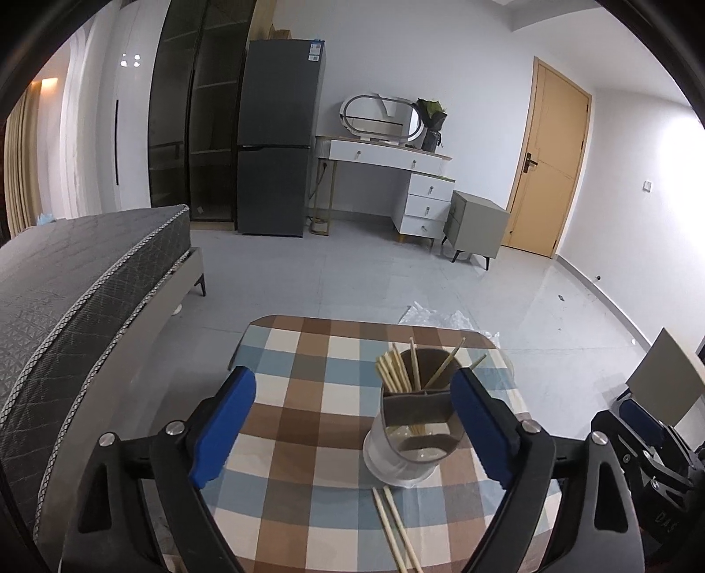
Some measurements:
how far apart the surface at (234, 207) and the surface at (573, 205)
No need to be exact. Use a full sentence.
The actual distance between the surface at (234, 207) and the surface at (573, 205) is close to 3.4 m.

how far apart the surface at (189, 446) and the surface at (406, 186)
No need to be exact. Use a full sentence.
The actual distance between the surface at (189, 446) and the surface at (406, 186) is close to 2.0 m.

how far apart the surface at (289, 259) and the surface at (403, 311)
No need to be exact. Use a full sentence.
The actual distance between the surface at (289, 259) and the surface at (403, 311) is close to 0.7 m.

